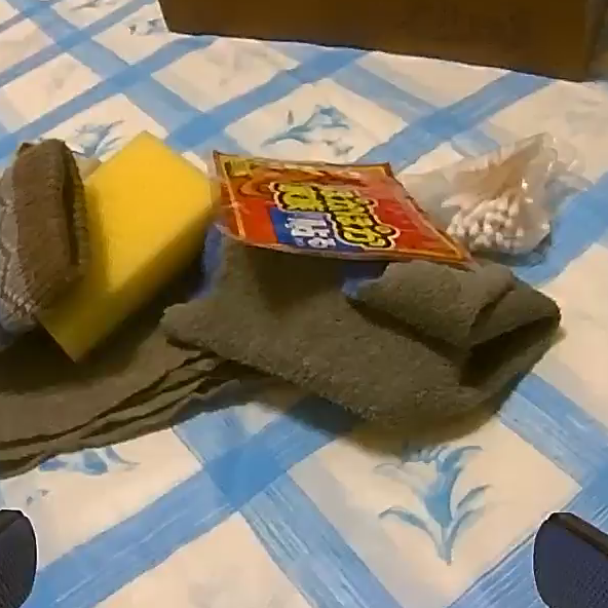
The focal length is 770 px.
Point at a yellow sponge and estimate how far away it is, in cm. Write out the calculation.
Position in the image: (139, 241)
Edges: (85, 202), (159, 292)
Span in pixels = sqrt((159 - 85)^2 + (292 - 202)^2) = 117 px
True span: about 5.9 cm
Depth = focal length * true span / span in pixels = 770 * 5.9 / 117 = 38.8 cm
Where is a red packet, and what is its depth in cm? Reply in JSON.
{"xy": [339, 221], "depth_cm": 33.8}
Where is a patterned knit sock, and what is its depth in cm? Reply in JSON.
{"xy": [0, 272], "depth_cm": 34.0}
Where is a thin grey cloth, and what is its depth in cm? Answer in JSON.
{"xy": [92, 406], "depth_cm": 35.5}
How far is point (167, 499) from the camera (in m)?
0.325
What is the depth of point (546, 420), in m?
0.313
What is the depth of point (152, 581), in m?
0.301
